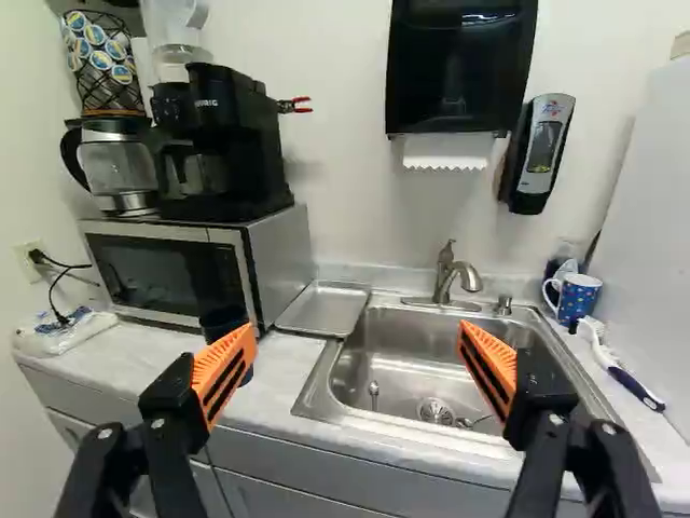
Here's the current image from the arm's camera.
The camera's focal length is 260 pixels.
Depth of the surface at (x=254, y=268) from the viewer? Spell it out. Sixty-three centimetres.
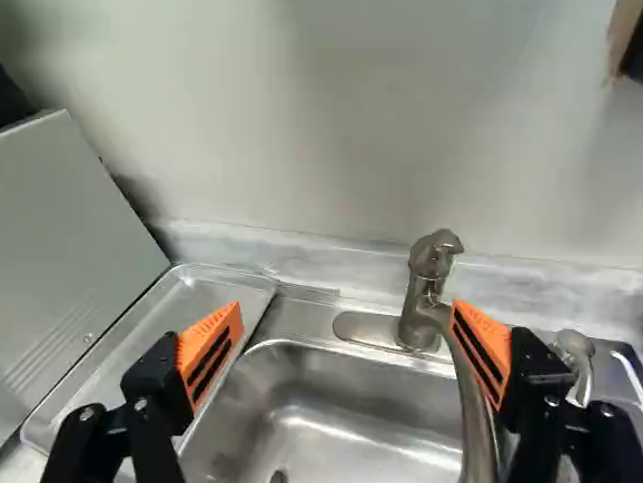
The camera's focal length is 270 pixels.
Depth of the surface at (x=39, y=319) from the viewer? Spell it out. Thirty-seven centimetres.
